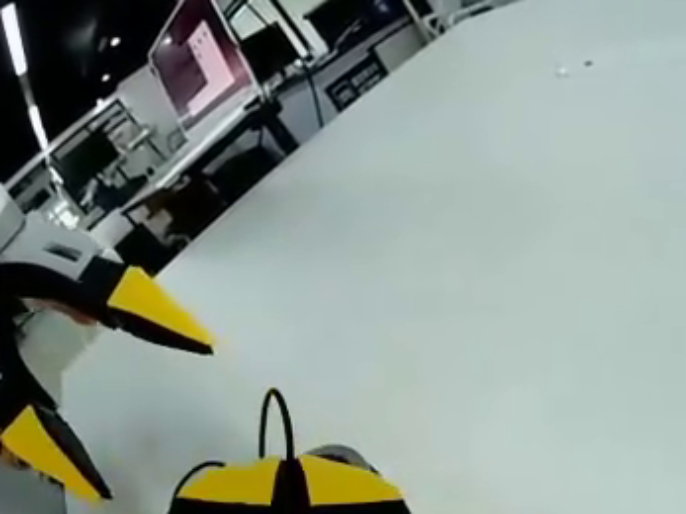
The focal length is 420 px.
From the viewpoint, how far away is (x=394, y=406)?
17.9 cm

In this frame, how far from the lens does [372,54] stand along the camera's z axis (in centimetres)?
196.8

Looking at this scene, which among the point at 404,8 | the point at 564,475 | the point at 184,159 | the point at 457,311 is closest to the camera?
the point at 564,475

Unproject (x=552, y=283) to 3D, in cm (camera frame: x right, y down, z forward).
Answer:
(10.1, 1.3, 18.2)

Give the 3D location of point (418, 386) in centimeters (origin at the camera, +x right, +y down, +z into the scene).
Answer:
(3.5, 5.8, 18.1)

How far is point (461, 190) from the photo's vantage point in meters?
0.293

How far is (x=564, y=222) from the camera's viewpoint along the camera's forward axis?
0.684 feet

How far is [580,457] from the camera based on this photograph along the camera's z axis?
11.5 cm

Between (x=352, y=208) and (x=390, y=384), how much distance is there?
207mm

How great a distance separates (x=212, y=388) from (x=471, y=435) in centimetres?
18.0

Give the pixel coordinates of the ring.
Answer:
(271, 424)

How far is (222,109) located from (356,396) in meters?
0.644

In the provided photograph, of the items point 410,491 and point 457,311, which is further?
point 457,311

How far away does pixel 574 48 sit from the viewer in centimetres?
39.4

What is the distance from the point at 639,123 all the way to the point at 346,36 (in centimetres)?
215.7

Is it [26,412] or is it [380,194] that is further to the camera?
[380,194]

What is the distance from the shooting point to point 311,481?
0.291 ft

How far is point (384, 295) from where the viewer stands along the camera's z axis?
247 millimetres
